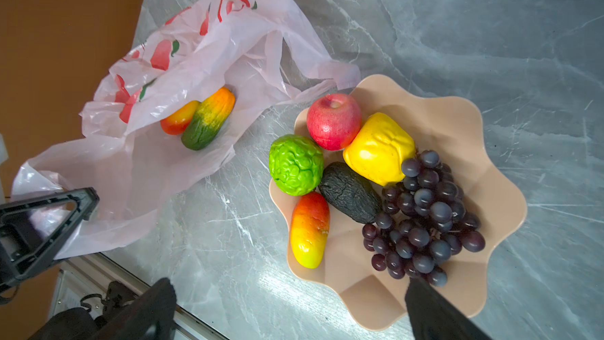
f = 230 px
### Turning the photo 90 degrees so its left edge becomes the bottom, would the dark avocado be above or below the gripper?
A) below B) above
B) above

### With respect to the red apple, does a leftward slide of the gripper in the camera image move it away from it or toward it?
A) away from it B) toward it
A) away from it

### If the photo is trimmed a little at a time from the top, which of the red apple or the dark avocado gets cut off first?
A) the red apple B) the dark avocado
A) the red apple

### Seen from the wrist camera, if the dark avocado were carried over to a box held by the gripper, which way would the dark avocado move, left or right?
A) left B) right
A) left

